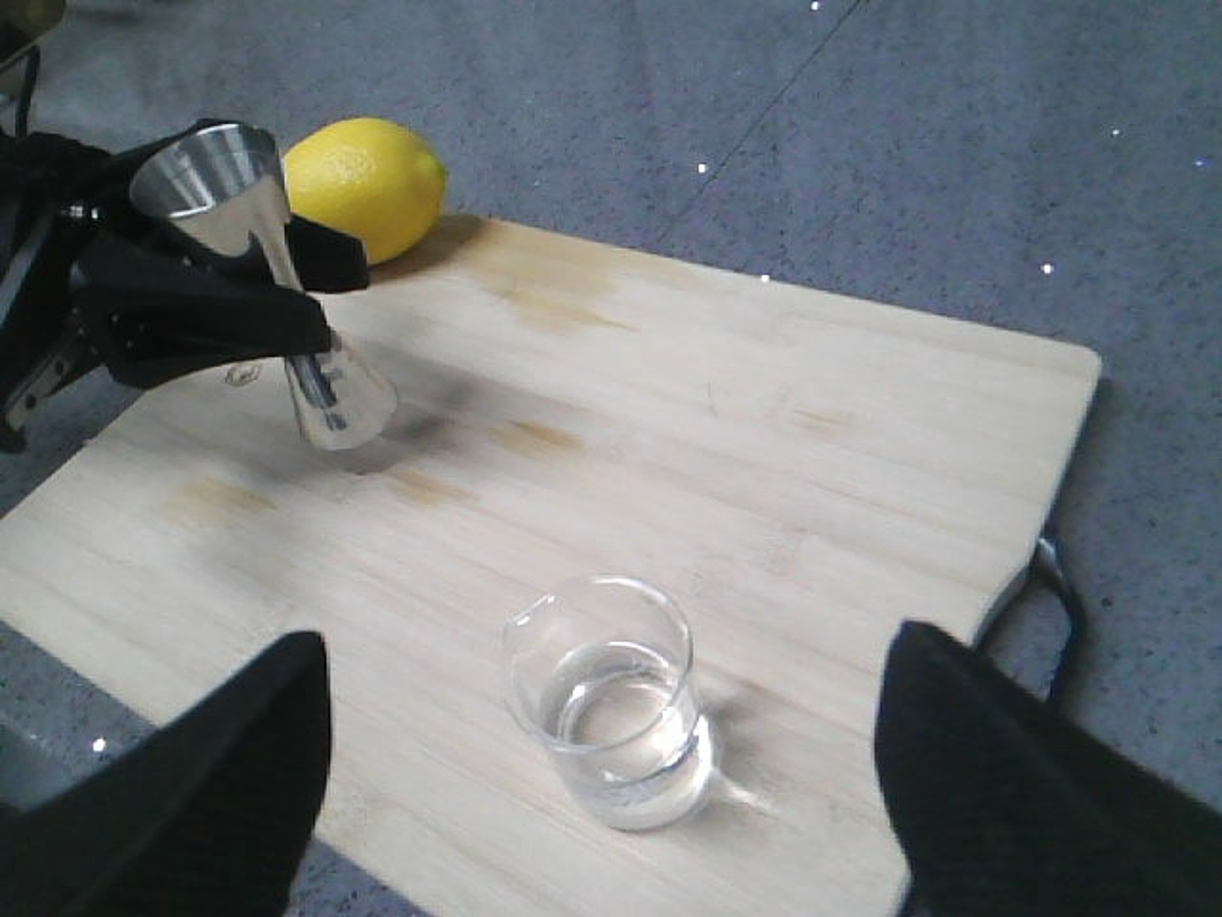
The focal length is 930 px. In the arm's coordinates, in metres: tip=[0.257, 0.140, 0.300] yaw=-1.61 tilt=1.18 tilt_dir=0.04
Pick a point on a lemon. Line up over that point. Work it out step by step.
Lemon: pixel (363, 176)
Spot straight below the gripper: below the picture
Error right in the picture: about -0.124 m
Error up in the picture: about 0.322 m
Picture right, in the arm's axes = (cos(yaw), sin(yaw)) = (cos(-1.61), sin(-1.61)) = (-0.039, -0.999)
Picture up, in the arm's axes = (-sin(yaw), cos(yaw)) = (0.999, -0.039)
Move = error right * picture right + error up * picture up = -0.124 * (-0.039, -0.999) + 0.322 * (0.999, -0.039) = (0.327, 0.111) m
New position = tip + move = (0.257, 0.140) + (0.327, 0.111) = (0.584, 0.251) m
Distance to move = sqrt(0.327^2 + 0.111^2) = 0.345 m
Lined up before the move (within 0.02 m)? 0.345 >= 0.02, so no
